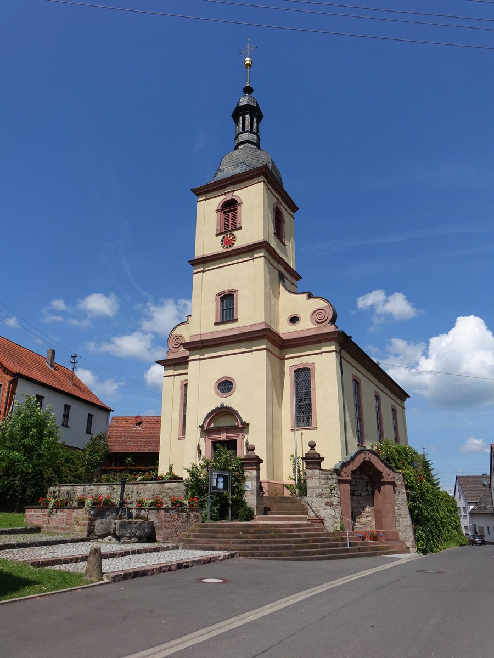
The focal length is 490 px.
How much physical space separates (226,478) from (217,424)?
6306 mm

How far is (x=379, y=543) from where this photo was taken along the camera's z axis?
1795 centimetres

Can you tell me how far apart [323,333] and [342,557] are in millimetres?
11325

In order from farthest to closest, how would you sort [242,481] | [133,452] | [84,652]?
[133,452] → [242,481] → [84,652]

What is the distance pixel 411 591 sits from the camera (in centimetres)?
914

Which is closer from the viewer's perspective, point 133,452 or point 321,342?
point 321,342

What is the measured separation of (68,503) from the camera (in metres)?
19.6

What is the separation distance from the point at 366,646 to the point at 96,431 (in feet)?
114

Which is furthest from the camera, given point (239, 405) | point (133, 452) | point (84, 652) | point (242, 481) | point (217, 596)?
point (133, 452)

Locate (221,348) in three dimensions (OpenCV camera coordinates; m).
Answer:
(-1.30, 1.00, 25.27)

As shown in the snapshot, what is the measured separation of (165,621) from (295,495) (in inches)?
608

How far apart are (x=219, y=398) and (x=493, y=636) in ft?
61.7

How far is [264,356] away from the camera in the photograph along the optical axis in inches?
934

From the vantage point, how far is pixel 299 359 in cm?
2489

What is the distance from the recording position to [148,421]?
38.7 m

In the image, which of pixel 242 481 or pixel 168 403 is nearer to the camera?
pixel 242 481

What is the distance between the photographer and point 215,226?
92.4 ft

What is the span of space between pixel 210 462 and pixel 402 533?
26.5 ft

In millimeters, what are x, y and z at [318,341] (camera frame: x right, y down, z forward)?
(3549, 612, 24516)

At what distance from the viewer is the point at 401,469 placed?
22.0m

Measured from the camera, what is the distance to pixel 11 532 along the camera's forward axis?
16578mm

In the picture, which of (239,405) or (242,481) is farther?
(239,405)

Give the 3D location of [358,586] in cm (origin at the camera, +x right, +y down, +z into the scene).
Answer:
(218, 506, 969)
